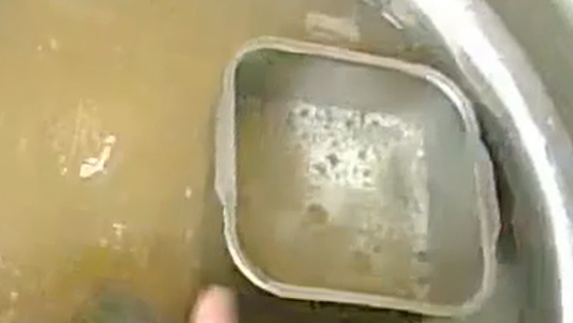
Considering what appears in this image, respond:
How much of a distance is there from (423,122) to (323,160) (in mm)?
60

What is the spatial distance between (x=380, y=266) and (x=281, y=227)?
0.183 ft

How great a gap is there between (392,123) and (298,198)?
69 millimetres

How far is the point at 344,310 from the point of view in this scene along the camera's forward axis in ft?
1.85

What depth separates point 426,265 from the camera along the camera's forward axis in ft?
1.90

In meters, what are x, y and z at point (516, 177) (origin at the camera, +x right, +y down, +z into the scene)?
(0.118, 0.008, 0.566)

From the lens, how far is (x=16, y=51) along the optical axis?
0.57m

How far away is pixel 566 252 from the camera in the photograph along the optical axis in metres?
0.55

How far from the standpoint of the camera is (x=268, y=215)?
56.7 centimetres

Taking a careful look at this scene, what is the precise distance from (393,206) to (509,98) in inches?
3.27

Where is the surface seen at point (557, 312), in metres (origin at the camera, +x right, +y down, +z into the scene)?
(0.134, 0.074, 0.552)

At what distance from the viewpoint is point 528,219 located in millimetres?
563

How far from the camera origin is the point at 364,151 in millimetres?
592

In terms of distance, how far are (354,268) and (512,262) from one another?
80 mm

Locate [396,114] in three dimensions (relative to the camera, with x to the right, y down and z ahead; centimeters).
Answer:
(6.0, -2.6, 59.9)

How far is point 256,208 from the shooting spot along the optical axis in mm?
567

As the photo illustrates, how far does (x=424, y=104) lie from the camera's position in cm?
60.0
